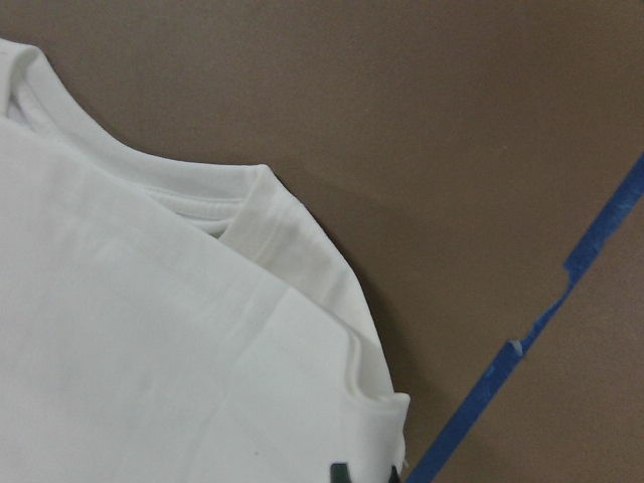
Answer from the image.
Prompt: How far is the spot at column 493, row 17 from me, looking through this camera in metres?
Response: I'd estimate 0.213 meters.

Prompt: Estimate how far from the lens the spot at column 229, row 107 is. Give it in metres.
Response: The depth is 0.237 meters.

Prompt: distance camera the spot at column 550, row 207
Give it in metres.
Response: Around 0.212 meters.

